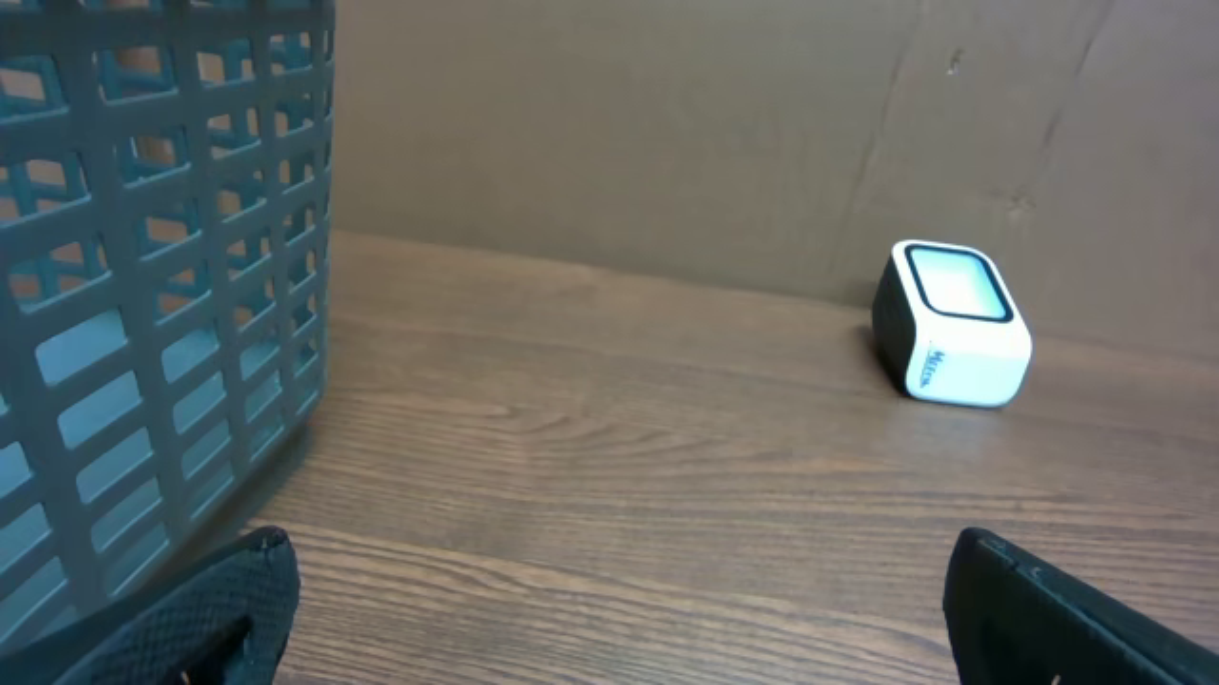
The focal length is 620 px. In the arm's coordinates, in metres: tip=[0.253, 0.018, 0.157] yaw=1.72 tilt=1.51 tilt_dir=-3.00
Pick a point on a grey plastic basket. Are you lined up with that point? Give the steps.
Grey plastic basket: at (166, 124)
Where the gripper would land, going straight down: below the image
Offset right in the image ≈ -0.137 m
Offset up in the image ≈ 0.126 m
Image right, in the arm's axes = (cos(yaw), sin(yaw)) = (cos(1.72), sin(1.72)) = (-0.149, 0.989)
Image up, in the arm's axes = (-sin(yaw), cos(yaw)) = (-0.989, -0.149)
Move = offset right × image right + offset up × image up = -0.137 × (-0.149, 0.989) + 0.126 × (-0.989, -0.149) = (-0.104, -0.154) m
Goal = tip + move = (0.253, 0.018) + (-0.104, -0.154) = (0.149, -0.136) m
Distance to move = √((-0.104)² + (-0.154)²) = 0.186 m
Lined up (within 0.02 m)? 0.186 ≥ 0.02, so no
